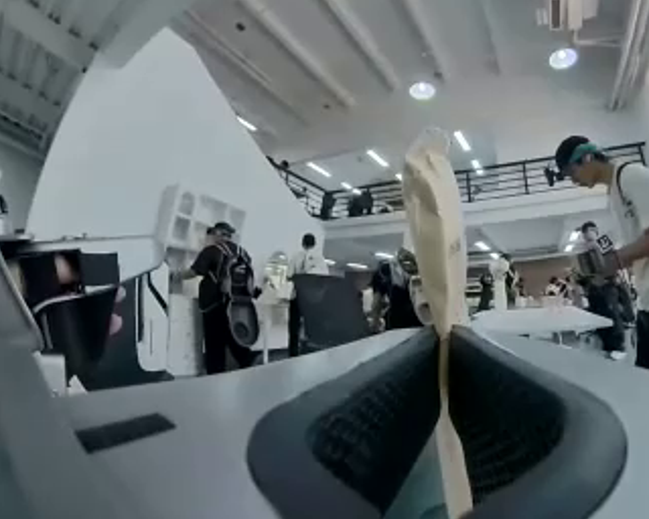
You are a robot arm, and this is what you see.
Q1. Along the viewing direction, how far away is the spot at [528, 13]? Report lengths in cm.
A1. Around 335.7 cm.

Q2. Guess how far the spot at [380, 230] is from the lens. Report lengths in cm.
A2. Around 669.5 cm.

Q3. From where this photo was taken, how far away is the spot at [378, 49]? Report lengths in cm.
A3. Around 553.4 cm.

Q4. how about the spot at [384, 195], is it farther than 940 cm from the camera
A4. No.

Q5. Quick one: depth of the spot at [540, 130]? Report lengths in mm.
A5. Around 4580 mm.

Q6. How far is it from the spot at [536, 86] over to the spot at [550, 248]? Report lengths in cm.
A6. Around 375.8 cm.

